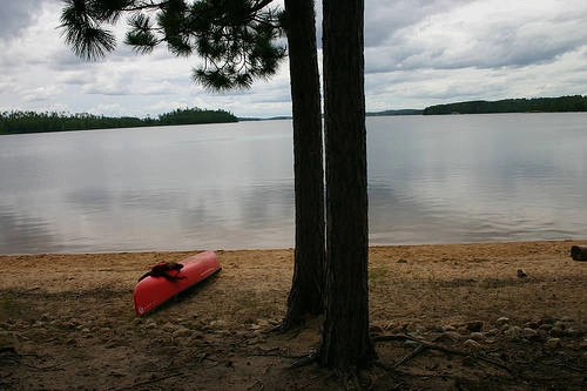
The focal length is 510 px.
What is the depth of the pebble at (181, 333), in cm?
513.7
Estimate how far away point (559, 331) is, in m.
4.402
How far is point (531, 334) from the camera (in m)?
4.385
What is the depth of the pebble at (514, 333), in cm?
444.1
